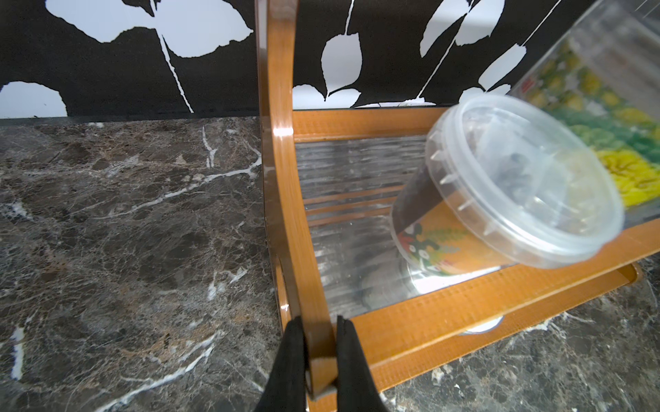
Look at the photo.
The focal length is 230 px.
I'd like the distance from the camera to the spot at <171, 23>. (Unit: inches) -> It's about 10.7 inches away.
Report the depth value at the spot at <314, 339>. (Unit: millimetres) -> Its depth is about 83 millimetres.
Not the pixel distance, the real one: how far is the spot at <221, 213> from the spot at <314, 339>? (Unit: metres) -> Estimated: 0.235 metres.
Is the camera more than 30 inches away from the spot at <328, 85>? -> no
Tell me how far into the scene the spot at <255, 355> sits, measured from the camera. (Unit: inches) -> Approximately 8.7 inches.
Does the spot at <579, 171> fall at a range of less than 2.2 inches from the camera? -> no
